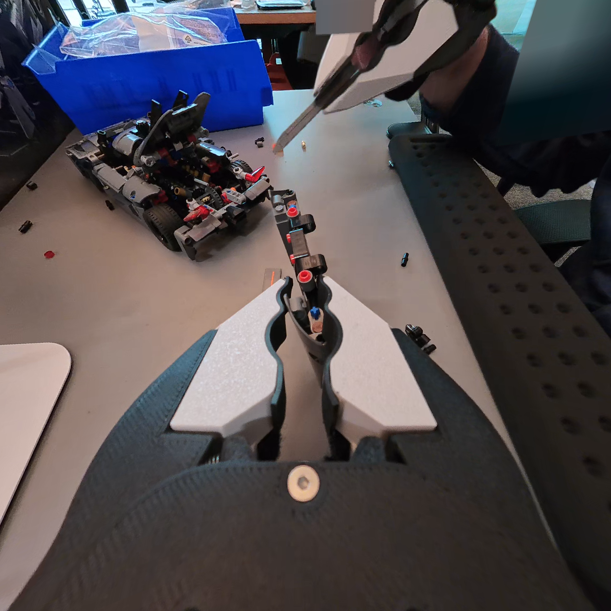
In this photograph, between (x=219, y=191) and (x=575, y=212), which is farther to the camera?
(x=575, y=212)

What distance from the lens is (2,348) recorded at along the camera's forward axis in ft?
0.699

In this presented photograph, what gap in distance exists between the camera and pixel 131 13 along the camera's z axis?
0.324 m

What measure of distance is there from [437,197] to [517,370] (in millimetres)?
198

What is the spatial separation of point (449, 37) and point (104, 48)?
1.321 feet

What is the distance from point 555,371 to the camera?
180 millimetres

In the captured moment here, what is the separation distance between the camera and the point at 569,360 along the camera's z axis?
0.186 meters

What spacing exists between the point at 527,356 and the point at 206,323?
254mm

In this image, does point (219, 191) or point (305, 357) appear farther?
point (219, 191)

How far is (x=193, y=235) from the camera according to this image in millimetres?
238

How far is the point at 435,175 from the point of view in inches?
12.19

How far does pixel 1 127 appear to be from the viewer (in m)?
0.325

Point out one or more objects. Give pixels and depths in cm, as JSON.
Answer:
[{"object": "partly built car", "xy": [172, 178], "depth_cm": 28.7}, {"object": "bench", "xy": [347, 198], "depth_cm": 32.2}, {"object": "long dark sub-assembly", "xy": [299, 238], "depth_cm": 14.1}, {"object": "blue bin", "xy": [149, 79], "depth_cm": 34.0}]

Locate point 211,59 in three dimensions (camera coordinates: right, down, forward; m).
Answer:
(-0.125, -0.327, 0.340)

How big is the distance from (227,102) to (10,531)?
0.504 meters

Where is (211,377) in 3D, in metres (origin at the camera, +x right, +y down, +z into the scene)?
(-0.028, 0.021, 0.075)

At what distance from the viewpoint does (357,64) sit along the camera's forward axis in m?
0.164

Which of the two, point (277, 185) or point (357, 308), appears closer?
point (357, 308)
